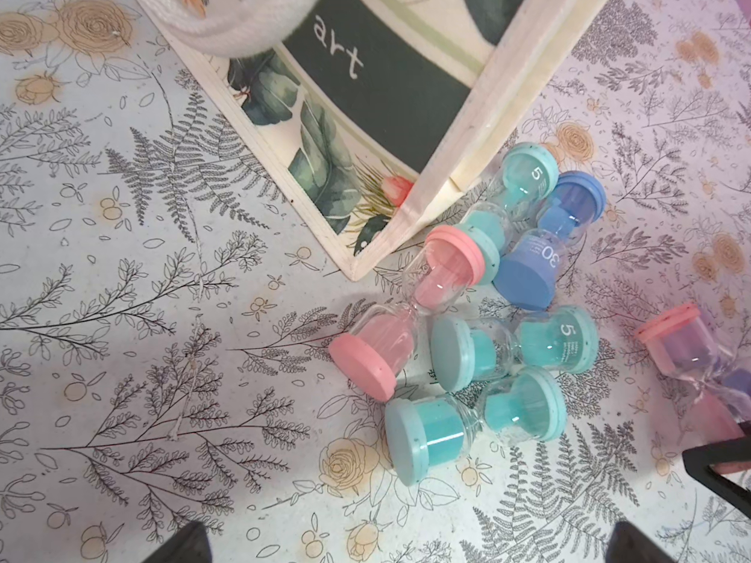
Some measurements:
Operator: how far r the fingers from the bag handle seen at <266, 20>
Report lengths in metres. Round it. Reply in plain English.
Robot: About 0.14 m from the bag handle seen at <266, 20>.
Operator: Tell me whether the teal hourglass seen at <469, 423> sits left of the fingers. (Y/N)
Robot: N
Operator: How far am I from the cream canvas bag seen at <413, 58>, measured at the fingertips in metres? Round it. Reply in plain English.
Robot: 0.15 m.
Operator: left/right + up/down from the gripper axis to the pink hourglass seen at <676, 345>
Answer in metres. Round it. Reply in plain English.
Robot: Aligning the claw with the pink hourglass seen at <676, 345> in the gripper frame takes 0.19 m right and 0.07 m down.
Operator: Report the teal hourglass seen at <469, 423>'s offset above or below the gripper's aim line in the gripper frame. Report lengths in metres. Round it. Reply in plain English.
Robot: For the arm to point straight at the teal hourglass seen at <469, 423>, its up/down shift in the gripper frame is 0.07 m down.
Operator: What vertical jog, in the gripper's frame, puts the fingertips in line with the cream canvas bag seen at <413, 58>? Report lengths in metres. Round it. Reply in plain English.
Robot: The up/down move of the end effector in its own frame that lines it up with the cream canvas bag seen at <413, 58> is 0.10 m up.
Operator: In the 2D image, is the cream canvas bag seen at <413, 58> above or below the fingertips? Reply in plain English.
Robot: The cream canvas bag seen at <413, 58> appears above the fingertips in the 2D image.
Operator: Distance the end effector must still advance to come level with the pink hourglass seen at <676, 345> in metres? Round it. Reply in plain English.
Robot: Something like 0.19 m.
